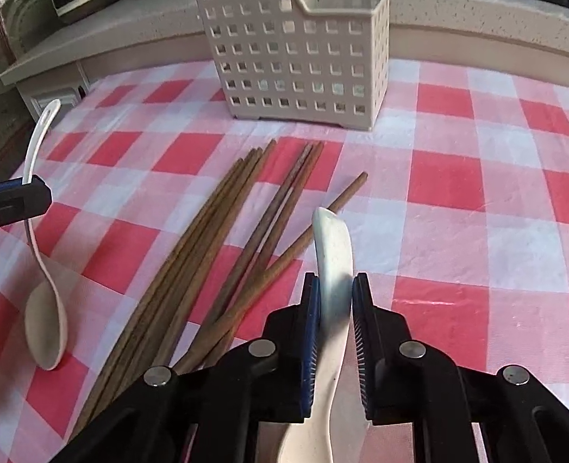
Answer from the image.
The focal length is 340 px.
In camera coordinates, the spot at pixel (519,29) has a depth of 235 mm.
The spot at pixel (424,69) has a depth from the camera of 325 mm.
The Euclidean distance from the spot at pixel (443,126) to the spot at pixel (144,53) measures 462 mm.
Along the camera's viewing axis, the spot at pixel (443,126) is 259 mm out.
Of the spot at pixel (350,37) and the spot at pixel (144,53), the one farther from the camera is the spot at pixel (144,53).
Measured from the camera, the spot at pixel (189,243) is 226 mm away.
